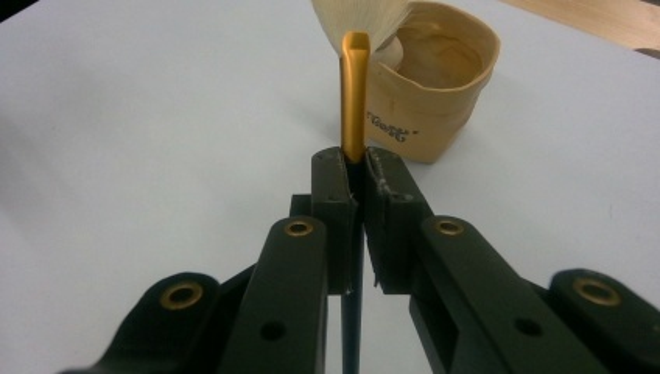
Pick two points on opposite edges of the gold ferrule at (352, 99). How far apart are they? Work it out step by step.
Physical size: about 3.4 cm
Endpoints: (349, 161), (356, 33)
Size in pixels = sqrt((356 - 349)^2 + (161 - 33)^2) = 128 px
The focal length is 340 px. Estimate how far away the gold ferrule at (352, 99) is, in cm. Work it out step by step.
Distance from the camera = focal length * physical size / size in pixels = 340 * 3.4 / 128 = 9.0 cm
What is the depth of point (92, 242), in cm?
23.9
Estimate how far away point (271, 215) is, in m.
0.236
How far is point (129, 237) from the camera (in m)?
0.238
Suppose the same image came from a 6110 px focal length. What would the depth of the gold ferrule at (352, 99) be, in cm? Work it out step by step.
Distance from the camera = focal length * physical size / size in pixels = 6110 * 3.4 / 128 = 162.3 cm
